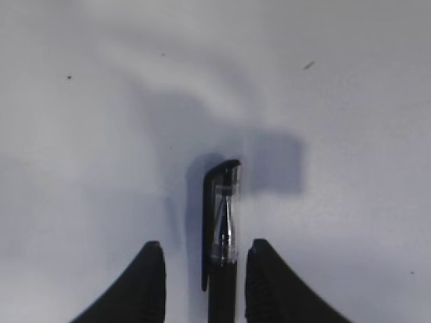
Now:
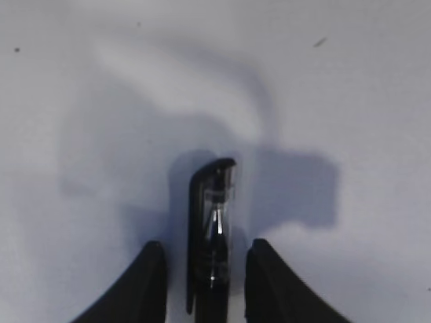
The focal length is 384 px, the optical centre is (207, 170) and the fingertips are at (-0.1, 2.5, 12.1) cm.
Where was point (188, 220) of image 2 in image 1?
[202, 211]
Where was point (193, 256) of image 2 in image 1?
[206, 240]
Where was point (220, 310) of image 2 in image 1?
[229, 286]
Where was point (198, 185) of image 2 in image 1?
[210, 181]
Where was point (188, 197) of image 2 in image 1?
[203, 192]
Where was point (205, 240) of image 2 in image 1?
[216, 227]
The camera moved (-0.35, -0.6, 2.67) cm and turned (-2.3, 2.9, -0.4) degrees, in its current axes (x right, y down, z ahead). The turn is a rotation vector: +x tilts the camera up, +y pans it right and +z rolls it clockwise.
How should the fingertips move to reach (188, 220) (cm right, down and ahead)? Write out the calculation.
Match in image 1: (202, 211)
Lens distortion: small
Without the rotation = (202, 211) rotated by (2.3, -2.9, 0.4) degrees = (182, 195)
Shift in y = 195 − 220 = -25 px
Pixels from centre = 195 − 170 = 25 px
Depth = (focal length × move down − pixels from centre × move ahead) / shift = (384 × (-0.6) − 25 × 2.67) / (-25) = (-230.4 − 66.75) / (-25) = -297.15 / (-25) = 11.9 cm
Right of the camera = (x − centre x) × depth / focal length = (188 − 207) × 11.9 / 384 = -0.6 cm
Down from the camera = (y − centre y) × depth / focal length = (220 − 170) × 11.9 / 384 = 1.5 cm
Offset = (right, down, depth) − fingertips = (-0.6, 1.5, 11.9) − (-0.1, 2.5, 12.1) = (-0.5, -1.0, -0.2) cm
If I closed now, would that point be between the fingertips? maybe
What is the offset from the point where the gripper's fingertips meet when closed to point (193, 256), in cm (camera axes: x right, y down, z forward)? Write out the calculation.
Match in image 1: (206, 240)
Lens distortion: small
Without the rotation = (206, 240) rotated by (2.3, -2.9, 0.4) degrees = (186, 224)
Shift in y = 224 − 256 = -32 px
Pixels from centre = 224 − 170 = 54 px
Depth = (focal length × move down − pixels from centre × move ahead) / shift = (384 × (-0.6) − 54 × 2.67) / (-32) = (-230.4 − 144.18) / (-32) = -374.58 / (-32) = 11.7 cm
Right of the camera = (x − centre x) × depth / focal length = (193 − 207) × 11.7 / 384 = -0.4 cm
Down from the camera = (y − centre y) × depth / focal length = (256 − 170) × 11.7 / 384 = 2.6 cm
Offset = (right, down, depth) − fingertips = (-0.4, 2.6, 11.7) − (-0.1, 2.5, 12.1) = (-0.3, 0.1, -0.4) cm
If I closed now, would that point be between the fingertips? yes
